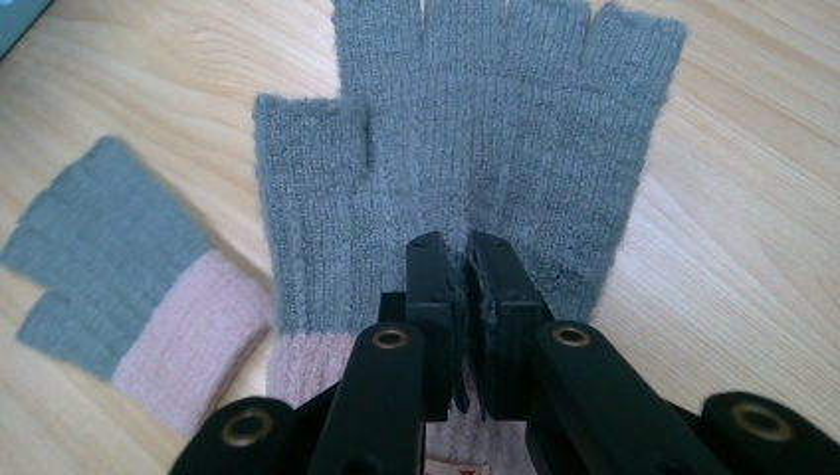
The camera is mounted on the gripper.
If a marble started at the knitted glove at pixel column 149, row 311 and rolled straight toward the right edge of the photo, would it cross the photo's centre line?
Options: yes | no

yes

To slip past the knitted glove at pixel column 149, row 311 without contact, should the gripper travel along the left or right part of the frame?
Options: left | right

right

